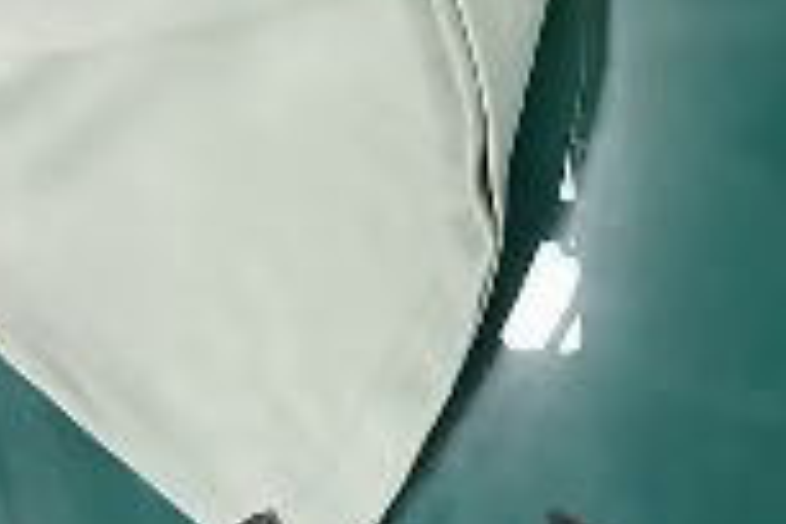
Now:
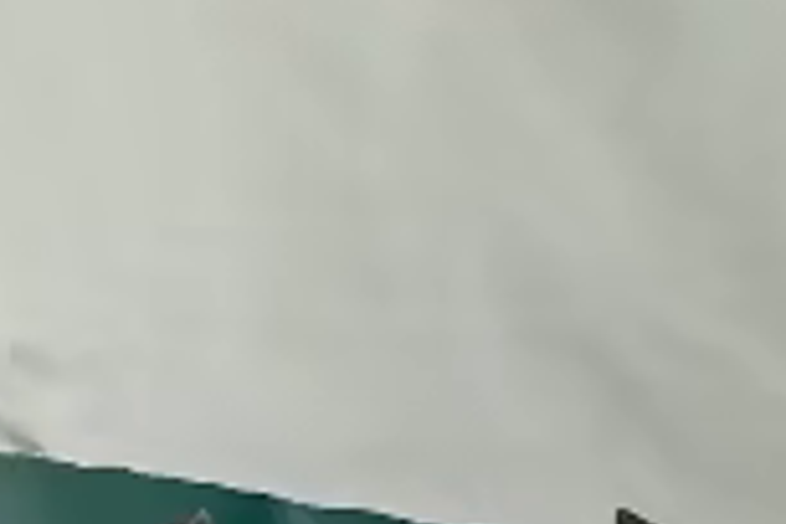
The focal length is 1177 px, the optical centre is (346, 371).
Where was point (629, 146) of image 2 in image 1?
out of view
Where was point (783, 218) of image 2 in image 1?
out of view
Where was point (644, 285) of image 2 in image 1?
out of view
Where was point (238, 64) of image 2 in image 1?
out of view
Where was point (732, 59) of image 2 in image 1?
out of view
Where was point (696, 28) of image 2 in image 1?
out of view
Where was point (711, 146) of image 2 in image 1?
out of view
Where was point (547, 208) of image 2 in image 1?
out of view
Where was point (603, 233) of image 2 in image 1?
out of view
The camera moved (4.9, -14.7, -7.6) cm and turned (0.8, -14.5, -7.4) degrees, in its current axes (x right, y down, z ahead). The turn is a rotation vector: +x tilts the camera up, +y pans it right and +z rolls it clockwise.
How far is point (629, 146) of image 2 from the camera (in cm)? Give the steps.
Same point in image 1: out of view, so can't triangulate
Depth ≈ 25.3 cm
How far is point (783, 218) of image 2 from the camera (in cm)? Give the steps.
Same point in image 1: out of view, so can't triangulate
Depth ≈ 23.5 cm
